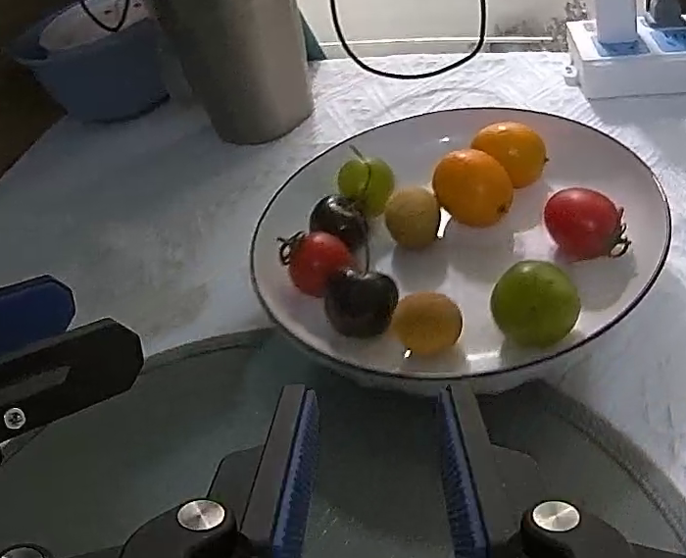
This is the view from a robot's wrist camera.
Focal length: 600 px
### farther from camera: the white plate seen at (647, 191) or pixel (628, 435)?
the white plate seen at (647, 191)

### How far is pixel (135, 493) from where the picture was taken in meters?
about 0.216 m

### Given 0.2 m, is pixel (446, 151) nearer the camera than that?
no

### Give the range difference of pixel (556, 256) relative to pixel (445, 544). (in meters)
about 0.068 m

### From the camera, how far is pixel (436, 266) in meters?
about 0.259 m

### What distance separates pixel (29, 532) from the camera in meters?
about 0.209 m

